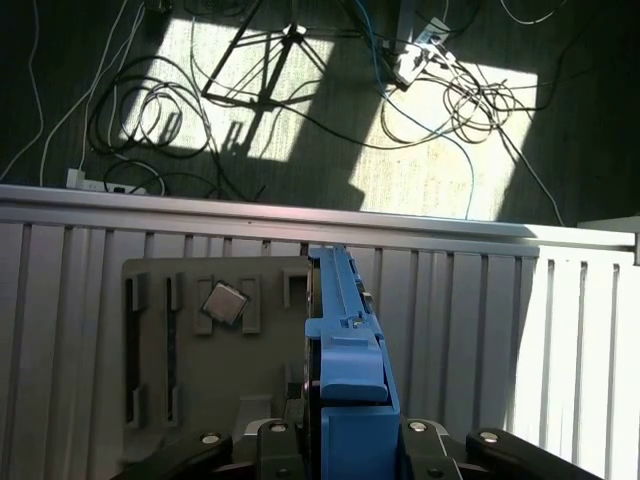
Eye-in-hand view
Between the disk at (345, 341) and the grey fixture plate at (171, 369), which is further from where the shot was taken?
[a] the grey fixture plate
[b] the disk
a

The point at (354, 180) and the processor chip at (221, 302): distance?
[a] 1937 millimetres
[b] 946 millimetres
b

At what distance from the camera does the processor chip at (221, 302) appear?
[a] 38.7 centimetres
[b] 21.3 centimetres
a

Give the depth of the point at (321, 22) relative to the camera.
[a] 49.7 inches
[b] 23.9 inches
a

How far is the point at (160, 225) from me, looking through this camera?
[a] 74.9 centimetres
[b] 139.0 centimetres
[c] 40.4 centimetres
c

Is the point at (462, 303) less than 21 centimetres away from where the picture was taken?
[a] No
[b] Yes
a

